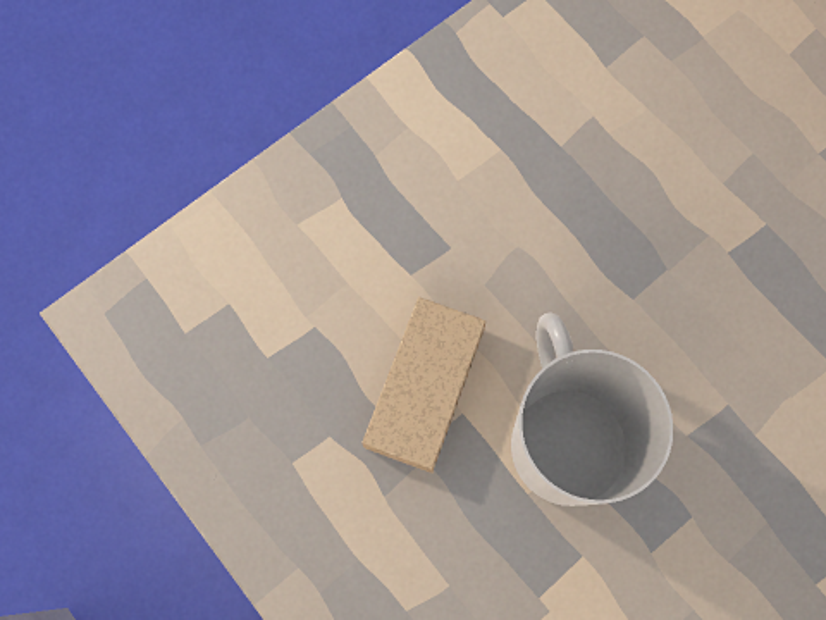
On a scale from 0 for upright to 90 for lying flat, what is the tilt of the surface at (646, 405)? 2°.
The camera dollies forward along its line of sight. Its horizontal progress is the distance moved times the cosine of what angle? 74°.
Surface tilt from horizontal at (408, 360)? 0°.
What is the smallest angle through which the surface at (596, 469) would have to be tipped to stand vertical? 90°.
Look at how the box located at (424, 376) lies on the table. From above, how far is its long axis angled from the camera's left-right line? 70°.
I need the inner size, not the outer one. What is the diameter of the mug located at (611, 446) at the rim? 3.0 in.
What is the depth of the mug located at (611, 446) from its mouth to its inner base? 3.5 in.
